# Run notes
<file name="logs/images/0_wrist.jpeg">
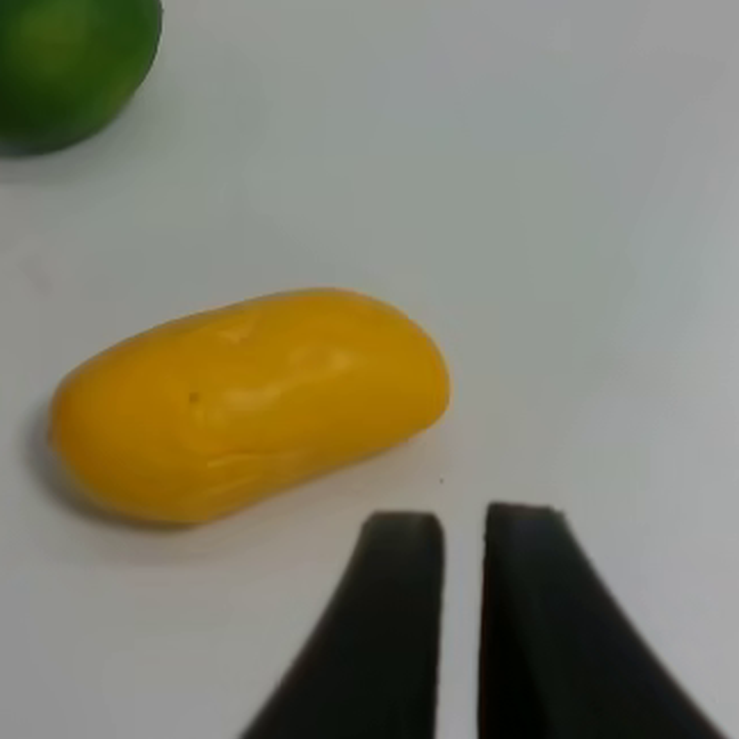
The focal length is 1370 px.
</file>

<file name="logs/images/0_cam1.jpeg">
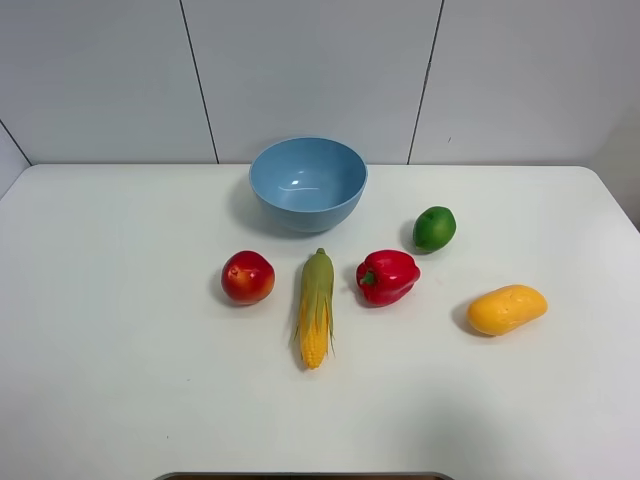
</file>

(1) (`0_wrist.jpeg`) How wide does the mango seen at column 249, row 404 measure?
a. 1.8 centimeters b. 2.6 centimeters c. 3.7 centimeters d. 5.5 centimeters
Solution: d. 5.5 centimeters
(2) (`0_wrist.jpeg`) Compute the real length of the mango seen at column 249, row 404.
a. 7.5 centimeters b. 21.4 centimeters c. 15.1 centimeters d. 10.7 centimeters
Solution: d. 10.7 centimeters
